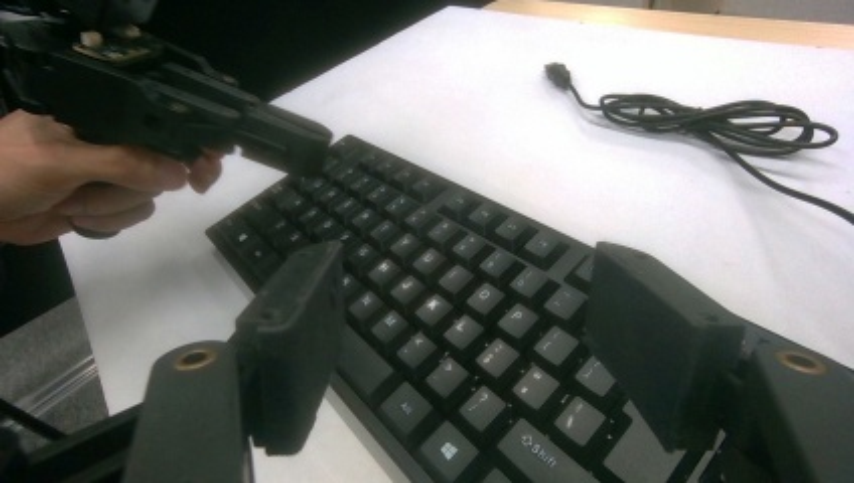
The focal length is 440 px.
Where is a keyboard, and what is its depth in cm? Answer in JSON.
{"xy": [472, 383], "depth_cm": 17.2}
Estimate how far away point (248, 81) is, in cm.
49.3
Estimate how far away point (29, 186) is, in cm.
21.0
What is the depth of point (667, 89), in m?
0.33
